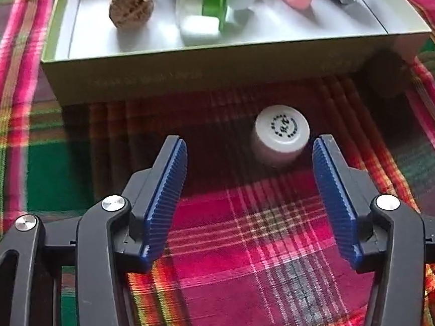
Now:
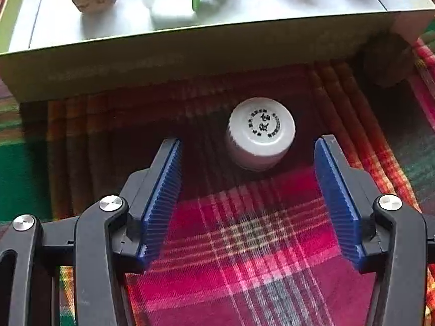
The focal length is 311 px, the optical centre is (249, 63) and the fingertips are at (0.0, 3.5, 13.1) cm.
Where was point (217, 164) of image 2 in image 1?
[243, 161]
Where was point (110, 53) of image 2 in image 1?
[147, 65]
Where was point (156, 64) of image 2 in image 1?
[188, 76]
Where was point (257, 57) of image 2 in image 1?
[275, 72]
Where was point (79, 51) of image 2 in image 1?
[119, 62]
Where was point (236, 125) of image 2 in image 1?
[261, 127]
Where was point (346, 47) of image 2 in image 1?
[351, 65]
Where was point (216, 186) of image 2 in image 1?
[242, 179]
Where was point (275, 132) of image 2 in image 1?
[293, 133]
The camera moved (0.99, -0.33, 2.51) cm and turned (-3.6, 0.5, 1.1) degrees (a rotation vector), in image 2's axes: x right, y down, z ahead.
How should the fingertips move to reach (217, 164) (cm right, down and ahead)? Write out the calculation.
Match in image 1: (243, 161)
Lens distortion: small
Without the rotation = (243, 161) rotated by (3.6, -0.5, -1.1) degrees = (242, 140)
Disparity in x = 242 - 217 = 25 px
Pixels from centre = 242 - 249 = -7 px
Depth = (focal length · move right - pixels from centre · move ahead) / disparity = (311 · 0.99 - (-7) · 2.51) / 25 = (307.89 - (-17.57)) / 25 = 325.46 / 25 = 13.0 cm
Right of the camera ≈ -1.4 cm
Down from the camera ≈ 4.4 cm
Offset = (right, down, depth) - fingertips = (-1.4, 4.4, 13.0) - (0.0, 3.5, 13.1) = (-1.4, 0.9, -0.1) cm
Would the fingertips close on that exact spot? yes
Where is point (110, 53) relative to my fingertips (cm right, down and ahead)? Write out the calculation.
Match in image 1: (147, 65)
Lens distortion: too large to triangulate
Depth ≈ 11.8 cm
Right of the camera ≈ -5.7 cm
Down from the camera ≈ -0.4 cm
Offset = (right, down, depth) - fingertips = (-5.7, -0.4, 11.8) - (0.0, 3.5, 13.1) = (-5.7, -3.9, -1.3) cm
Would the fingertips close on that exact spot? no
